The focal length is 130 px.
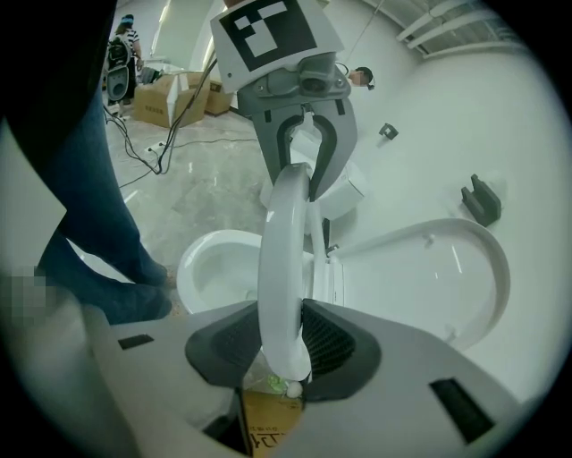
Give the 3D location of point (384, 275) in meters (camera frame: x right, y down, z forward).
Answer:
(0.316, 0.144, 0.361)

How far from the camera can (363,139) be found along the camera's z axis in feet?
4.92

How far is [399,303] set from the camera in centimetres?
28.1

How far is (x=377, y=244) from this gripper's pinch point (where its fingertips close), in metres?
0.45

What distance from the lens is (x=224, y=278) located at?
0.51m

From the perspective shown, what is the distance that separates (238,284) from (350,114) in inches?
25.60

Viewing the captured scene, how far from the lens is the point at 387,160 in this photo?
3.009 ft

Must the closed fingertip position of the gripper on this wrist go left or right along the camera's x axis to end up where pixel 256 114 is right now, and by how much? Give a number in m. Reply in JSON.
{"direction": "left", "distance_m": 0.021}

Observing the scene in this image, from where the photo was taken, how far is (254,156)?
1.45 m

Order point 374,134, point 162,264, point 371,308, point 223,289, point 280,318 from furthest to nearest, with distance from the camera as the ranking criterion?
point 374,134, point 162,264, point 223,289, point 371,308, point 280,318

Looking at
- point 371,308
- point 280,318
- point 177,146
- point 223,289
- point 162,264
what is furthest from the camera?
point 177,146

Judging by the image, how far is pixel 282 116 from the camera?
0.10m

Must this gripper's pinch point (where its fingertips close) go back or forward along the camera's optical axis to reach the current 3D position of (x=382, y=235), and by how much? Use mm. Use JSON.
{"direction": "forward", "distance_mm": 284}

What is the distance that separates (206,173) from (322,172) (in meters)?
1.22

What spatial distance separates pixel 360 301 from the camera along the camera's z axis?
0.38 metres

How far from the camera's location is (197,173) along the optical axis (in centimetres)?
96.8

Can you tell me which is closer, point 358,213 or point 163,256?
point 163,256

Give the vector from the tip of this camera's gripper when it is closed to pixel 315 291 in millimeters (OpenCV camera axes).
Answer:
(111, 164, 341)

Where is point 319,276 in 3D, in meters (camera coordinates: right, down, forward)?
(0.127, 0.177, 0.484)

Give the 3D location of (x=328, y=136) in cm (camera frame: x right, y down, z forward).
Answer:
(4.3, -9.4, 11.6)

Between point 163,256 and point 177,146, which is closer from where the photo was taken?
point 163,256

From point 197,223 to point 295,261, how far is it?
0.91 meters

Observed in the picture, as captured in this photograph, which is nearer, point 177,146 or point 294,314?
point 294,314

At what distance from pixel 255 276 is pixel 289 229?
1.743 feet

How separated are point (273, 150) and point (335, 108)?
7.2 cm

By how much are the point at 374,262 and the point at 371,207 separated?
0.64 meters

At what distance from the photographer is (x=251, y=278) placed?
57.5 cm
